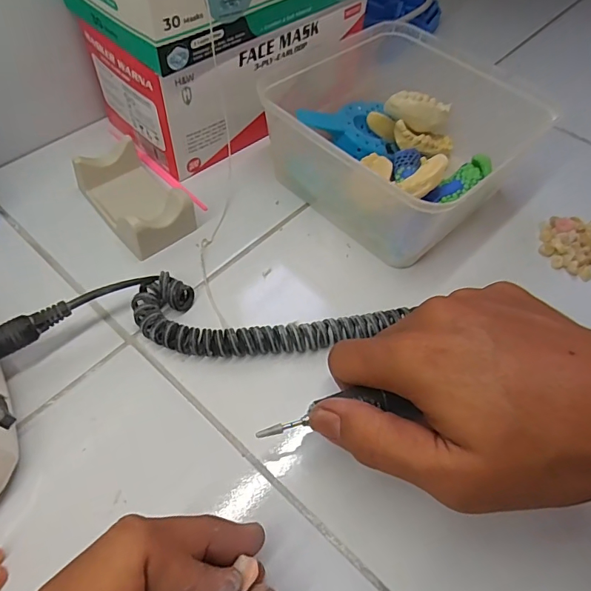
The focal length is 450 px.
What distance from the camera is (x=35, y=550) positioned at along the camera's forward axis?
8.23 inches

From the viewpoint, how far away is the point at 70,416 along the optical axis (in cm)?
24.5

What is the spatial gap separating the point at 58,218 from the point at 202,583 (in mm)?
265

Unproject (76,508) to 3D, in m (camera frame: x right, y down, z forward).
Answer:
(-0.107, 0.104, 0.219)

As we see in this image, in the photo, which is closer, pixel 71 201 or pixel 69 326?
pixel 69 326

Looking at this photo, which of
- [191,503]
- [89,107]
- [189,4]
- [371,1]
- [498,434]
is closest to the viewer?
[498,434]

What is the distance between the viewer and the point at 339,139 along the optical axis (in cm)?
35.0

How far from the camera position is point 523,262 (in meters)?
0.327

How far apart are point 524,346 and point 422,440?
5.7 cm

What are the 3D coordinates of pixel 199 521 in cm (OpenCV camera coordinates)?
(-3.9, 9.2, 18.2)

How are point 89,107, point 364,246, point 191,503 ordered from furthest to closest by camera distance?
point 89,107
point 364,246
point 191,503

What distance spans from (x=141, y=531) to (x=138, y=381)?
117 mm

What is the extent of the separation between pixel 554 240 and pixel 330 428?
0.769 ft

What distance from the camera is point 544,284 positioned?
1.052 ft

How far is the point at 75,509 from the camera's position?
0.718ft

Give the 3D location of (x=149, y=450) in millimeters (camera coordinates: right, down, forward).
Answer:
(-77, 82, 237)

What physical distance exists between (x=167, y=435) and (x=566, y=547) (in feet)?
0.702

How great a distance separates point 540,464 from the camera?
164 mm

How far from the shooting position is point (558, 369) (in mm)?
175

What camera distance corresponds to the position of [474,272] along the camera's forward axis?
319 mm

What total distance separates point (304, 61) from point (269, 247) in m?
0.153

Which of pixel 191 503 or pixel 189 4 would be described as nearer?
pixel 191 503

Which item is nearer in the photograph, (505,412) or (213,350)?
(505,412)
